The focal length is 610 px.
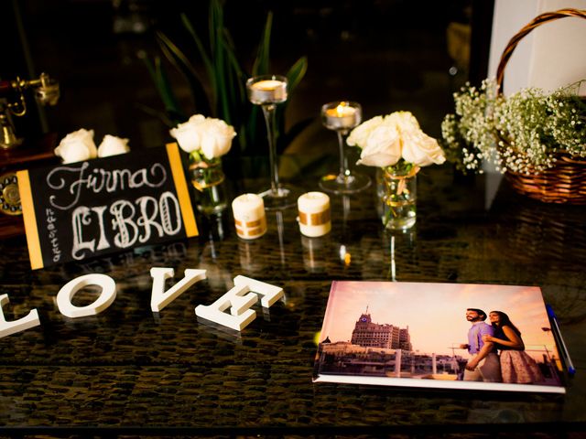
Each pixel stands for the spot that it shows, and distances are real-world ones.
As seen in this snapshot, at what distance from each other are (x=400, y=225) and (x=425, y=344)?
376 mm

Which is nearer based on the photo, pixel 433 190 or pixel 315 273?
pixel 315 273

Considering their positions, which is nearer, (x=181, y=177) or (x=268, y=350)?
(x=268, y=350)

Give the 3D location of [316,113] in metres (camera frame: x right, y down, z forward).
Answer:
(0.13, -0.57, 3.29)

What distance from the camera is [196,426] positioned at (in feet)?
2.62

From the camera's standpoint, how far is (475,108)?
123 cm

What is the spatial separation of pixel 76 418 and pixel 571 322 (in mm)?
724

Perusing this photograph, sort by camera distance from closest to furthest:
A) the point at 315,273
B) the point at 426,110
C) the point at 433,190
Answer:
the point at 315,273, the point at 433,190, the point at 426,110

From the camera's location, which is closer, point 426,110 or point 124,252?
point 124,252

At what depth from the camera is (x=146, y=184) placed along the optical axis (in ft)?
3.98

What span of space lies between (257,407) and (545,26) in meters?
0.93

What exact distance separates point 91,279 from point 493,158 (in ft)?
3.04

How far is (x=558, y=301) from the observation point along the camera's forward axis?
96 centimetres

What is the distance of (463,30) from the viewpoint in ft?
9.89

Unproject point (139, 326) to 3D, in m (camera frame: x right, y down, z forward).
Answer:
(-0.25, 0.18, 1.00)

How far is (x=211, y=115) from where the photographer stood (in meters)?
2.04

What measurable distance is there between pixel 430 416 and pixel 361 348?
0.47 feet

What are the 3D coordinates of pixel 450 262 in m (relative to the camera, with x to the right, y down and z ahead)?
(0.28, 0.08, 1.10)

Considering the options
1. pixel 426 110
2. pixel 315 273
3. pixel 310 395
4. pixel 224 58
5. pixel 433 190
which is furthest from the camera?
pixel 426 110

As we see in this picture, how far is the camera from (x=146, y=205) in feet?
3.96

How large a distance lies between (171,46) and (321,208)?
2.70 feet

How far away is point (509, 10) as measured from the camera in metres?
1.35

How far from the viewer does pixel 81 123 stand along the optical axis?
3520mm
